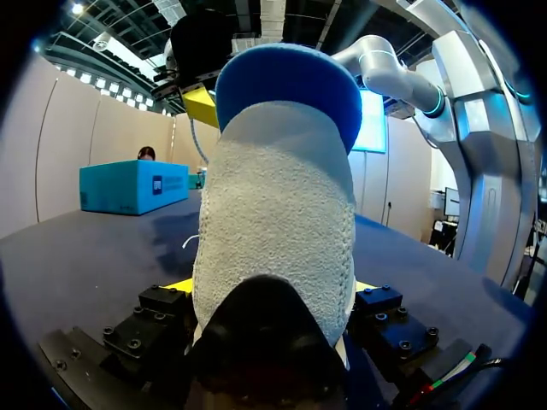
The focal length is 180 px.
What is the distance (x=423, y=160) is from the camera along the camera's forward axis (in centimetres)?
190.6

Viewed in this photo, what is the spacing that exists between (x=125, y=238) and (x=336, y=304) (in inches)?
12.36

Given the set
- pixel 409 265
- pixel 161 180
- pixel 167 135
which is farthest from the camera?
pixel 167 135

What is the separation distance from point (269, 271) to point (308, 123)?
0.064 meters

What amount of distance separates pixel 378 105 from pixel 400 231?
176.1 cm

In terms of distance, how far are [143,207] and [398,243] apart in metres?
0.592

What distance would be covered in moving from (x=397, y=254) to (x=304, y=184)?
262 mm

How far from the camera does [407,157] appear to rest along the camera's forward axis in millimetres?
1958

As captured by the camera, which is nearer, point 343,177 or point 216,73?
point 343,177

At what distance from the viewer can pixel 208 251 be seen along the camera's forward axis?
69 millimetres

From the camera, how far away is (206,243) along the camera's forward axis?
2.80 inches

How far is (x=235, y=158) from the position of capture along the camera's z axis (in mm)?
73

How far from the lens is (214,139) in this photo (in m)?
2.377

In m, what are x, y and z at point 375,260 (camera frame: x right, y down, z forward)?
(0.146, 0.073, 0.217)

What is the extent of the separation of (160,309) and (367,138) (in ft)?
5.890

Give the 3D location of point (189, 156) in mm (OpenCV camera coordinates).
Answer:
(-1253, -798, 2465)

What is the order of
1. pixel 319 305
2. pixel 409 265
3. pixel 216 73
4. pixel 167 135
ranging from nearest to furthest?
pixel 319 305
pixel 216 73
pixel 409 265
pixel 167 135

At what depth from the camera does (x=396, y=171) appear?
202.0cm

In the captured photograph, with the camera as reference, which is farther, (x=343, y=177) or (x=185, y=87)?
(x=185, y=87)

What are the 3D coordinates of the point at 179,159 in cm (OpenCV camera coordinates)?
(-145.5, -78.3, 249.6)

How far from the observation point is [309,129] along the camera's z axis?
73 mm

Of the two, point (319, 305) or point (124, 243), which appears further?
point (124, 243)

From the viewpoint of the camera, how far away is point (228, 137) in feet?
0.249
